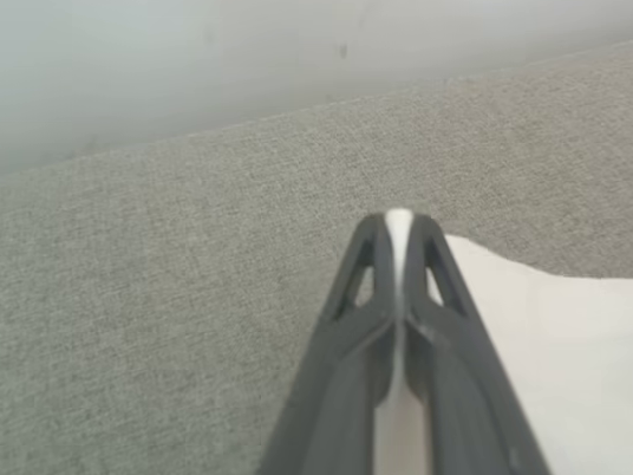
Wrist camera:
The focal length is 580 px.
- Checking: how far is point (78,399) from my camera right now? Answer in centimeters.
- 14.7 cm.
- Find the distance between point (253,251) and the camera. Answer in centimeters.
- 18.4 cm.
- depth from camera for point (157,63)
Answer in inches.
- 13.5 in.
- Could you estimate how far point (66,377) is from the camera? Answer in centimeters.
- 15.1 cm.
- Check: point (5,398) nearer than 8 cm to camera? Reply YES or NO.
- NO.
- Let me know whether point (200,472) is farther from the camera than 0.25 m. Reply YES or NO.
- NO.
